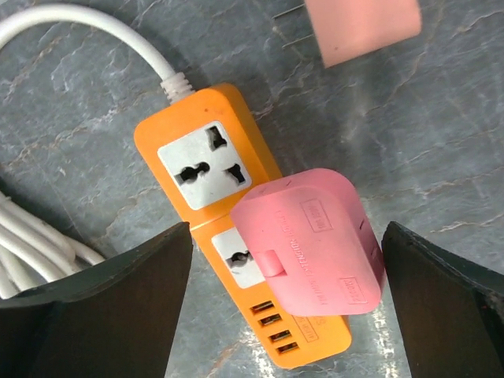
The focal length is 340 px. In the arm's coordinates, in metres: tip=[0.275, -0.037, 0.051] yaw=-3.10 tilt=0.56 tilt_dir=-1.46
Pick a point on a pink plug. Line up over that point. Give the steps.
Pink plug: at (305, 252)
Where the gripper would land: (286, 228)
Offset right in the image: about 0.009 m
Offset up in the image: about -0.005 m
Image right, in the arm's axes = (cos(yaw), sin(yaw)) = (cos(-3.10), sin(-3.10)) = (-0.999, -0.042)
Image up, in the arm's axes = (-sin(yaw), cos(yaw)) = (0.042, -0.999)
Move = offset right * image right + offset up * image up = 0.009 * (-0.999, -0.042) + (-0.005) * (0.042, -0.999) = (-0.009, 0.005) m
Goal = tip + move = (0.275, -0.037) + (-0.009, 0.005) = (0.266, -0.032) m
Distance to move = sqrt((-0.009)^2 + 0.005^2) = 0.010 m
Lined up to begin with (within 0.02 m)? 0.010 < 0.02, so yes
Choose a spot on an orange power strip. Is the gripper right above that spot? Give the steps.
Orange power strip: at (194, 157)
Where the gripper would land: (286, 228)
Offset right in the image: about -0.042 m
Offset up in the image: about 0.028 m
Image right, in the arm's axes = (cos(yaw), sin(yaw)) = (cos(-3.10), sin(-3.10)) = (-0.999, -0.042)
Image up, in the arm's axes = (-sin(yaw), cos(yaw)) = (0.042, -0.999)
Move = offset right * image right + offset up * image up = -0.042 * (-0.999, -0.042) + 0.028 * (0.042, -0.999) = (0.043, -0.026) m
Goal = tip + move = (0.275, -0.037) + (0.043, -0.026) = (0.318, -0.063) m
Distance to move = sqrt(0.043^2 + (-0.026)^2) = 0.050 m
Lined up (within 0.02 m)? 0.050 >= 0.02, so no
